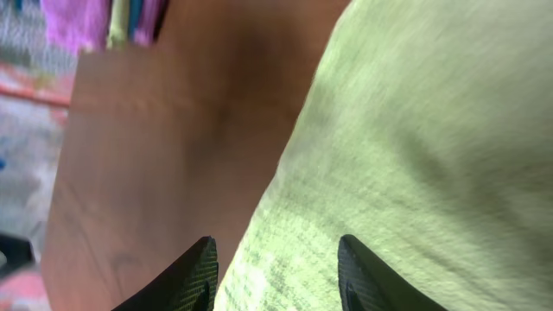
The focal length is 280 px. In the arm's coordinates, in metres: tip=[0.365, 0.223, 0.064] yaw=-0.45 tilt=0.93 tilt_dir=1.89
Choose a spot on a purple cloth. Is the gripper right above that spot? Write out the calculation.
Purple cloth: pixel (78, 17)
Going straight down, the gripper lands at: (369, 239)
Gap right in the picture ~ -0.332 m
Gap up in the picture ~ 0.252 m
Picture right, in the arm's axes = (cos(yaw), sin(yaw)) = (cos(-0.45), sin(-0.45)) = (0.900, -0.435)
Picture up, in the arm's axes = (-sin(yaw), cos(yaw)) = (0.435, 0.900)
Move = gap right * picture right + gap up * picture up = -0.332 * (0.900, -0.435) + 0.252 * (0.435, 0.900) = (-0.189, 0.371) m
New position = tip + move = (0.365, 0.223) + (-0.189, 0.371) = (0.176, 0.594) m
Distance to move = sqrt((-0.189)**2 + 0.371**2) = 0.416 m
Lined up (within 0.02 m)? 0.416 >= 0.02, so no
